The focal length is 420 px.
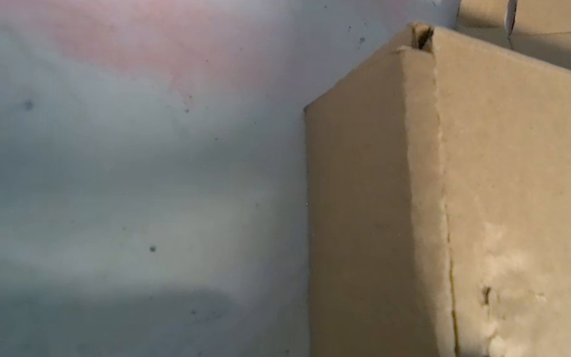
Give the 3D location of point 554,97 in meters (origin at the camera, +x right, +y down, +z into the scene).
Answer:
(0.082, -0.023, 0.114)

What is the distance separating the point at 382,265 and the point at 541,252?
0.044m

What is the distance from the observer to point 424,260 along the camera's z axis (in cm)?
8.5

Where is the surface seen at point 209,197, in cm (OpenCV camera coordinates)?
(-1.8, 0.4, 11.8)

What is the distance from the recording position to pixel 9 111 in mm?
102

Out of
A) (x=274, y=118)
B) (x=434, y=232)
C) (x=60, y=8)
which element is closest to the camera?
(x=434, y=232)

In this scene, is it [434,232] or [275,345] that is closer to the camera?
[434,232]

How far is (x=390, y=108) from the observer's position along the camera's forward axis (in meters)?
0.096

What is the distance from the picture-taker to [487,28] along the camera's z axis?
0.185 meters

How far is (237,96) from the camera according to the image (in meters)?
0.125

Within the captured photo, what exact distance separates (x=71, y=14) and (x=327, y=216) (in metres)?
0.074

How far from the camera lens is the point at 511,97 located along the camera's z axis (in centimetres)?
10.4

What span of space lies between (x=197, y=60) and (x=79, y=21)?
0.084 ft

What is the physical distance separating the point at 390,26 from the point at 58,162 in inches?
4.42

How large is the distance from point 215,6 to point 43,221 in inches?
2.51

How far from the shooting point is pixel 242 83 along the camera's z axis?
126 millimetres

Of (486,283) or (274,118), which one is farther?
(274,118)

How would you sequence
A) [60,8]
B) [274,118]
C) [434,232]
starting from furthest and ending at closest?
[274,118]
[60,8]
[434,232]

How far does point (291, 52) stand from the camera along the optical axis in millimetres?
134

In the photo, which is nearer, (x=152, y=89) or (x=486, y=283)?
(x=486, y=283)

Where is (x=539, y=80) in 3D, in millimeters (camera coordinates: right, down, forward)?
(76, -27, 112)

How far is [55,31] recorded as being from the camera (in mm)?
108

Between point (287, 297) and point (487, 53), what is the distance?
0.275 ft
